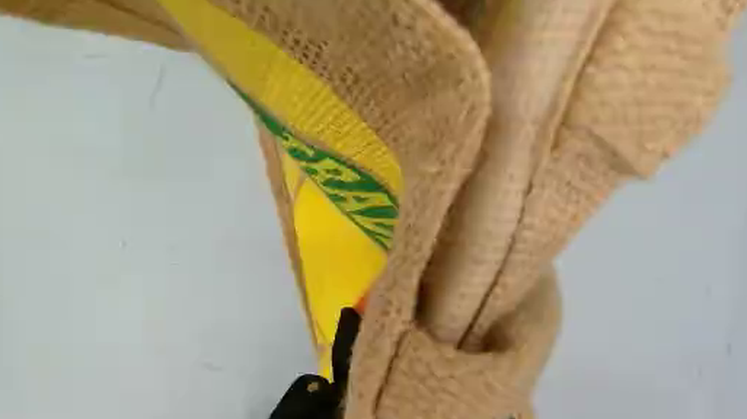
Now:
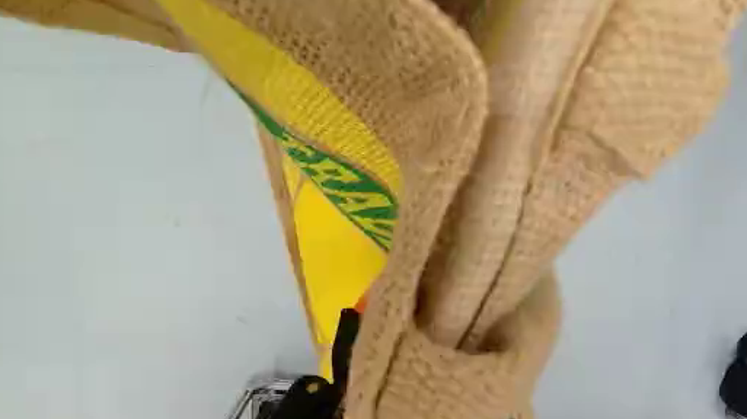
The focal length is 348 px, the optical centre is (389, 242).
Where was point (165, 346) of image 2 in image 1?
[114, 401]
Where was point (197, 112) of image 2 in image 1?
[149, 115]
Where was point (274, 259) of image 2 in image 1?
[246, 294]
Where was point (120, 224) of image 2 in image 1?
[57, 253]
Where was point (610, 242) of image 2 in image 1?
[656, 268]
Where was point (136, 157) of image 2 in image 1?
[75, 171]
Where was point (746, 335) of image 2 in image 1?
out of view
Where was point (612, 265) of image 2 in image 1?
[658, 296]
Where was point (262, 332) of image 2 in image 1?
[233, 383]
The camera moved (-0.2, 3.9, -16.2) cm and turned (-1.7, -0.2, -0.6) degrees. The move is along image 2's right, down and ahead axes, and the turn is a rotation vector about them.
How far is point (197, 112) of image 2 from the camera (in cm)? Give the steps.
Match in image 1: (149, 115)
Lens distortion: small
Corrected for the turn = (149, 115) rotated by (1.7, 0.2, 0.6) degrees = (149, 101)
Parallax in x = 149 - 197 = -48 px
Pixels from centre = 149 - 389 = -240 px
Depth = (focal length * move right - pixels from centre * move ahead) / parallax = (348 * (-0.2) - (-240) * (-16.2)) / (-48) = (-69.6 - 3888) / (-48) = -3957.6 / (-48) = 82.5 cm
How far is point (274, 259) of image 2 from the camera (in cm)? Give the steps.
Match in image 1: (246, 294)
Lens distortion: small
Corrected for the turn = (246, 294) rotated by (1.7, 0.2, 0.6) degrees = (247, 282)
Parallax in x = 247 - 274 = -27 px
Pixels from centre = 247 - 389 = -142 px
Depth = (focal length * move right - pixels from centre * move ahead) / parallax = (348 * (-0.2) - (-142) * (-16.2)) / (-27) = (-69.6 - 2300.4) / (-27) = -2370 / (-27) = 87.8 cm
